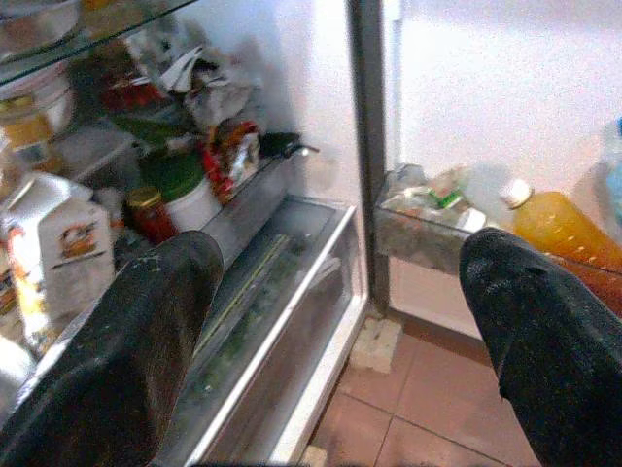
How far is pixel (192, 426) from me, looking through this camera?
49.0 cm or so.
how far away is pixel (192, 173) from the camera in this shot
Somewhere near 55.3 cm.
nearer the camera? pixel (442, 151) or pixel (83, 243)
The closer one is pixel (83, 243).
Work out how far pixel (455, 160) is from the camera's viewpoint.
It's about 55.9 cm away.
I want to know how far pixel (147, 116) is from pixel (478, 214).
Close to 47.1 cm.
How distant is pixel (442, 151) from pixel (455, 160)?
I'd say 2.1 cm.
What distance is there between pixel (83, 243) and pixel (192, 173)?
Straight line: 18.3 cm.
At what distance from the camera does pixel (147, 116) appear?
57.2 cm from the camera.
